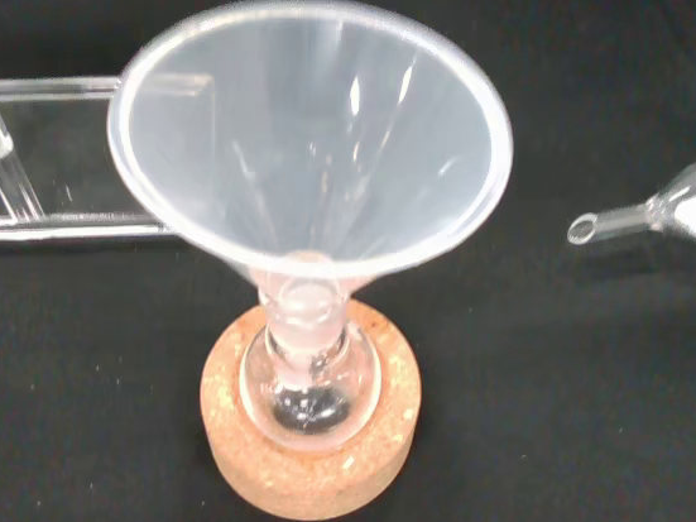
which nearer the point at (x=171, y=406) vs the point at (x=561, y=138): The point at (x=171, y=406).
direct distance the point at (x=277, y=421)–the point at (x=171, y=406): 0.059 meters.
estimated depth of the point at (x=87, y=406): 0.298 meters.
distance camera to the point at (x=340, y=435): 0.259 meters.
estimated depth of the point at (x=277, y=421): 0.260 meters.
distance camera to the point at (x=17, y=424): 0.293 meters.
the point at (x=596, y=383) distance to camera: 0.310 meters.
